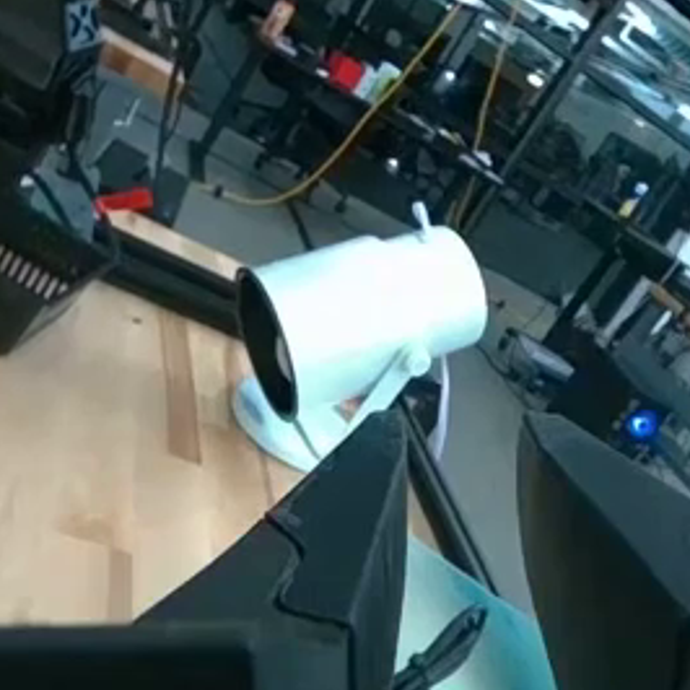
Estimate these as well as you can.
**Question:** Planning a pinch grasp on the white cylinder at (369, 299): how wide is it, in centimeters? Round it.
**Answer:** 9

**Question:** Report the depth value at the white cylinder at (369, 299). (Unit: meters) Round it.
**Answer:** 0.55

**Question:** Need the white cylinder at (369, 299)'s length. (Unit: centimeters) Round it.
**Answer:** 17

